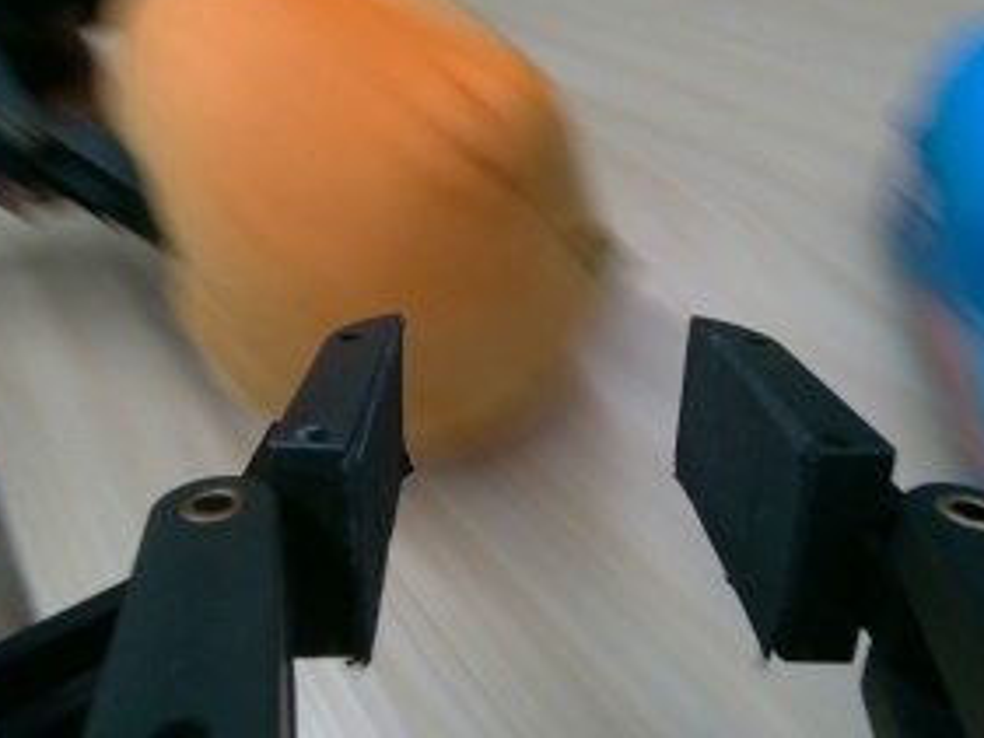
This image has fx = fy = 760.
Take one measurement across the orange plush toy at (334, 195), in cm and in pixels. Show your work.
Real span: about 12.1 cm
Endpoints: (109, 109), (593, 295)
Apparent span = sqrt((593 - 109)^2 + (295 - 109)^2) = 519 px
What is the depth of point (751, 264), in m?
0.26
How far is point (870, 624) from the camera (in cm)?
7.0
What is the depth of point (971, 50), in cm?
21.5
